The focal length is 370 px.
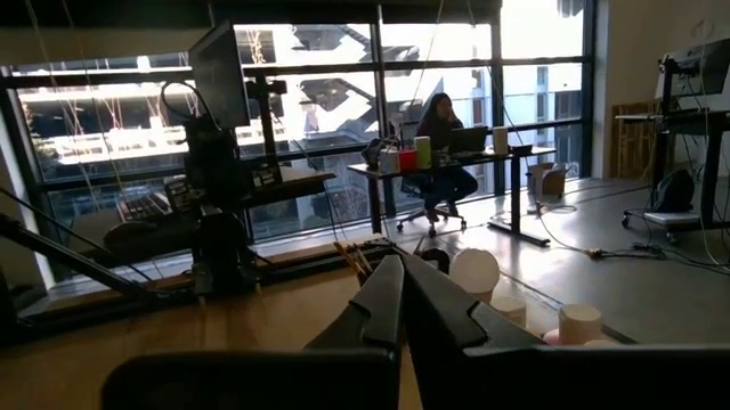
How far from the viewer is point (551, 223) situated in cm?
359.3

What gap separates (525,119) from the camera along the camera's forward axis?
4678 millimetres

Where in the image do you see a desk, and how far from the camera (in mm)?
(456, 162), 2681 mm

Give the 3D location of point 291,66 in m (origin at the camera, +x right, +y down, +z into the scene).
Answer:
(-0.778, -1.324, 3.520)

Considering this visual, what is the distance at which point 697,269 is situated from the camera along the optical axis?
240.8cm

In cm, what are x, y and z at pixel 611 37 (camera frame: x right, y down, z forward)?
(296.3, -208.5, 453.2)

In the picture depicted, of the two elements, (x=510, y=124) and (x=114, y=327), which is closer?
(x=114, y=327)

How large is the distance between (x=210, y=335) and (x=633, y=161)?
5653 mm

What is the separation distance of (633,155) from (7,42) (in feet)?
21.306

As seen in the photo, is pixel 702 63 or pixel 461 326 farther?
pixel 702 63

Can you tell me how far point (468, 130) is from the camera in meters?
2.985

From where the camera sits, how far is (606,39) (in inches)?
179.14

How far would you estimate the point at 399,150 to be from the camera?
2598 millimetres

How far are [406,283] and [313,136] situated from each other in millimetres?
3716

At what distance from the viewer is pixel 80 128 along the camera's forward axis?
3.033 meters

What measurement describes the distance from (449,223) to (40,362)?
11.822 feet

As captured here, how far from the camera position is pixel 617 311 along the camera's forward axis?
6.634 feet

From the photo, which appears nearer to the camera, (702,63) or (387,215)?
(702,63)
